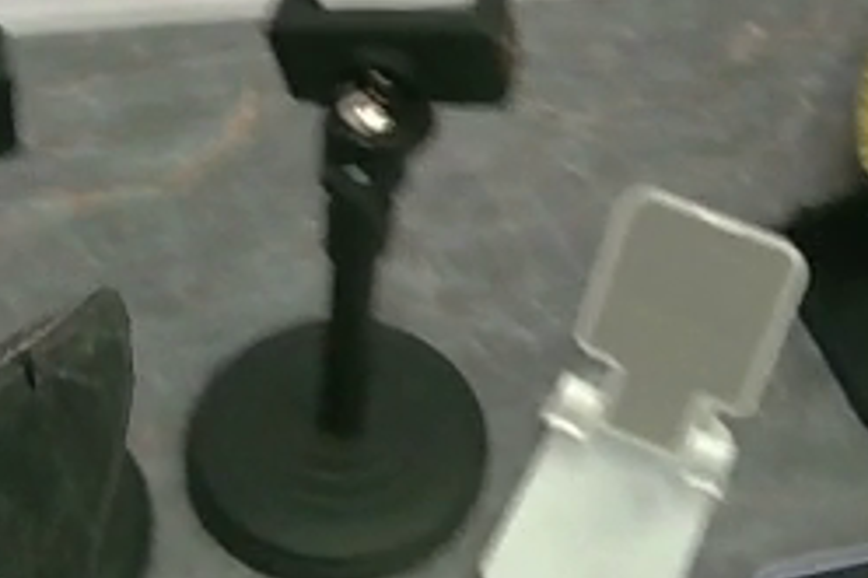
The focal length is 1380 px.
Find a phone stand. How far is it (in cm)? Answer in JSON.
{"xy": [687, 296], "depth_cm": 47.0}
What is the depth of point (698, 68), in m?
0.718
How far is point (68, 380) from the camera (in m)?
0.128
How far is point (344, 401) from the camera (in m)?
0.483
